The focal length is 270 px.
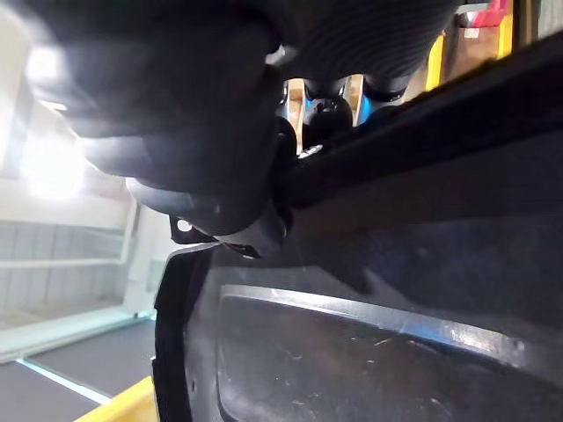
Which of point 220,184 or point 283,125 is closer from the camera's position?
point 220,184

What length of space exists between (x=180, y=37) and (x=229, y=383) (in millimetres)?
131

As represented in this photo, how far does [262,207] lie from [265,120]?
0.025 meters

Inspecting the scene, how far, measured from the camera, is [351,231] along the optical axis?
0.283 feet

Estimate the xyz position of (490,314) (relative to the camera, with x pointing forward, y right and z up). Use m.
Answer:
(0.065, 0.053, -0.023)

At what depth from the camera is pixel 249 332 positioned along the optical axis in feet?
0.376

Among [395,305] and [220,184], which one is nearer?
[220,184]

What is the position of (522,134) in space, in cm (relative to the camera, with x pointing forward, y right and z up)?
(5.9, 5.5, 1.9)

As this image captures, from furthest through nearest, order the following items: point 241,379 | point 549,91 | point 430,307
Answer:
point 241,379 > point 430,307 > point 549,91

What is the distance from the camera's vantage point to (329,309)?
0.303 ft

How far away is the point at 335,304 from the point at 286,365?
34 mm

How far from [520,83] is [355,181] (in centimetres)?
3.9

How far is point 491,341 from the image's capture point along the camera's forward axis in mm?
65

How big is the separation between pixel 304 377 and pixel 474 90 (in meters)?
0.100

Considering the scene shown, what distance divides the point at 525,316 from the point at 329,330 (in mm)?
52

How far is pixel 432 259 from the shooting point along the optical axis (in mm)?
73

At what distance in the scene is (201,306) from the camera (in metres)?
0.138

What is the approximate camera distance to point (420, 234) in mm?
75

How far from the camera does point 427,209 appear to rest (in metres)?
0.073

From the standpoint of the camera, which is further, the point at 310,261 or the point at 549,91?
the point at 310,261

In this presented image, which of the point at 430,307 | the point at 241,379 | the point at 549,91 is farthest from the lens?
the point at 241,379

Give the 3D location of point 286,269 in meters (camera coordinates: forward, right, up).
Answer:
(0.104, 0.004, -0.019)

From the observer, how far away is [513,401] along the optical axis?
62 mm
